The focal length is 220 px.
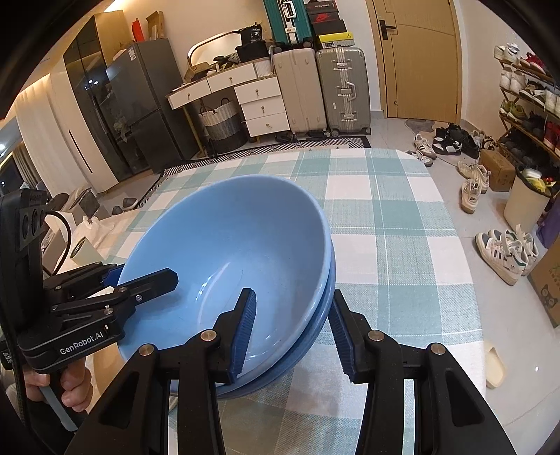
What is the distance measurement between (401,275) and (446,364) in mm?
213

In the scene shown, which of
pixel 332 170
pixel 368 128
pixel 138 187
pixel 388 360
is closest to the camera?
pixel 388 360

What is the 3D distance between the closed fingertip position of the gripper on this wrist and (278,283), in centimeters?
4.4

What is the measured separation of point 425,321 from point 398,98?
260.6cm

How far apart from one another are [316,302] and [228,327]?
1.57 inches

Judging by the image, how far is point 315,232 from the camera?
140mm

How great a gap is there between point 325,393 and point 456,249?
10.50 inches

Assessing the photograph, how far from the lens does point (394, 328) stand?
206 mm

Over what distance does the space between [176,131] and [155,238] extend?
233.9 cm

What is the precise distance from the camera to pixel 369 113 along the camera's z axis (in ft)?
5.02

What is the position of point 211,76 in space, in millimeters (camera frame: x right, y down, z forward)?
(-699, -1464, 1387)

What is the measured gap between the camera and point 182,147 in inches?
79.34

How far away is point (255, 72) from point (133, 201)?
1.71 meters

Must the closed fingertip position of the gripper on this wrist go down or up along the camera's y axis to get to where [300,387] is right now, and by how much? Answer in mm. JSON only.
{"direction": "down", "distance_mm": 114}

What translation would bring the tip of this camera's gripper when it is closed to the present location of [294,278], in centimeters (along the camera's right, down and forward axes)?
(0.3, -0.8, 3.2)

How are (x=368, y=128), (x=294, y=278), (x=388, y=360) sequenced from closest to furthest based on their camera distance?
1. (x=388, y=360)
2. (x=294, y=278)
3. (x=368, y=128)

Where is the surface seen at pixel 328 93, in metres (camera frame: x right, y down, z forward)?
(0.323, -1.243, 1.460)

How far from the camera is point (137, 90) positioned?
1.38 m

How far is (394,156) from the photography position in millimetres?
439

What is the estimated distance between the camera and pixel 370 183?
38.5cm

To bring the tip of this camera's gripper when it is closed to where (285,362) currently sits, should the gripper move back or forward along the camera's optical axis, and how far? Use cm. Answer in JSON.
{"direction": "back", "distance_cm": 4.0}

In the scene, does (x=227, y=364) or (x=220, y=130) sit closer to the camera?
(x=227, y=364)

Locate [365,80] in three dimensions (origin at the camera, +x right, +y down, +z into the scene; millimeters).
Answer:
(619, -1316, 1303)

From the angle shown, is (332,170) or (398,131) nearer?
(332,170)

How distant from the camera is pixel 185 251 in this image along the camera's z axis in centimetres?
19.2

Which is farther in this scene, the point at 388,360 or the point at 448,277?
the point at 448,277

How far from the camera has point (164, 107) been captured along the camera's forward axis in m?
1.61
